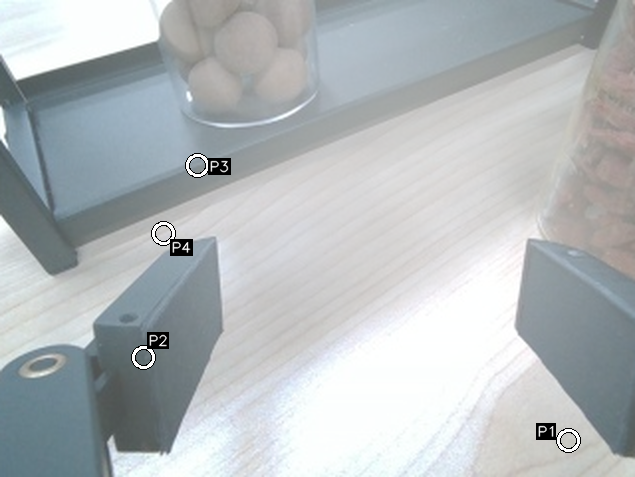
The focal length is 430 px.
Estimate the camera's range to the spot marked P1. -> 0.149 metres
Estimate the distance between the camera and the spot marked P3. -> 0.248 metres
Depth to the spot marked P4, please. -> 0.240 metres
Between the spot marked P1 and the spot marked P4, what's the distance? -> 0.210 metres
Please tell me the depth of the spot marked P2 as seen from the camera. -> 0.069 metres
